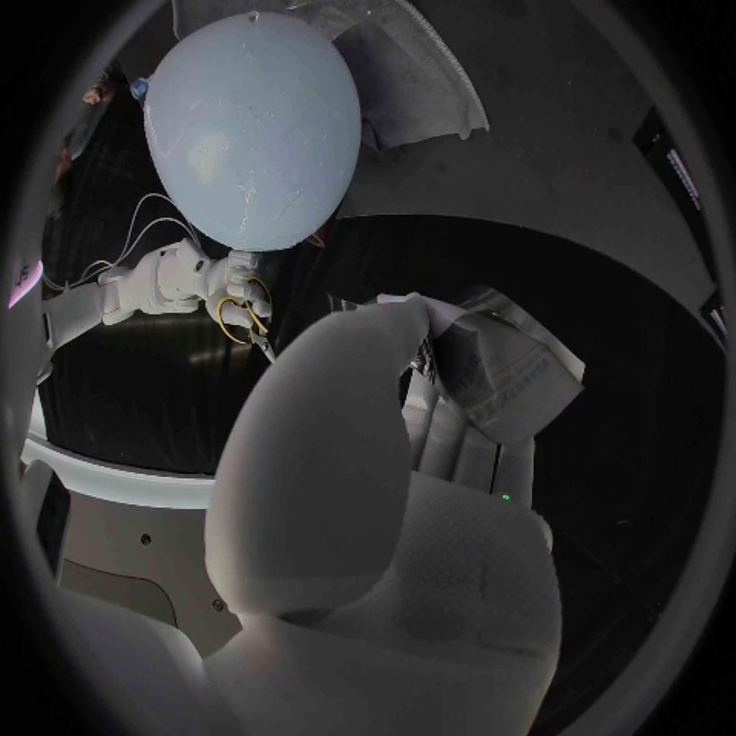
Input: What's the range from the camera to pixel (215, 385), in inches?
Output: Looks like 40.1 inches.
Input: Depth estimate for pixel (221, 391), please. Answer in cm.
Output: Pixel (221, 391) sits about 105.6 centimetres away.
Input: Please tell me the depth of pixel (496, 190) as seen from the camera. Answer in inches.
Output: Roughly 7.3 inches.
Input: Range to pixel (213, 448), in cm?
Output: Estimated at 109.3 centimetres.
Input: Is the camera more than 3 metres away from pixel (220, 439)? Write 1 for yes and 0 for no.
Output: 0
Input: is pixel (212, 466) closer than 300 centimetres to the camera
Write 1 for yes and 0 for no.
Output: 1
